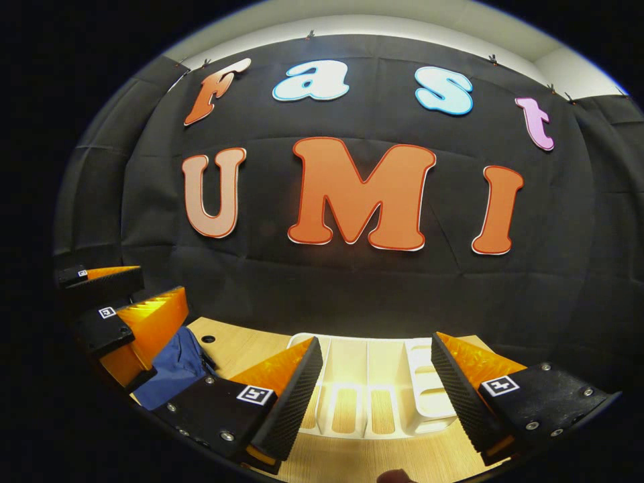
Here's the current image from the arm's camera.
- Less than 40 cm between the lens and the point at (206,268)?
- No.
- Which is further into the scene, the point at (367,196) or the point at (288,382)?
- The point at (367,196).
- I'm trying to figure out if the point at (233,235) or the point at (404,135) is closer to the camera. Which?
- The point at (404,135).
- How far does the point at (317,217) lie from the point of view of this shot?
- 57.9 cm.
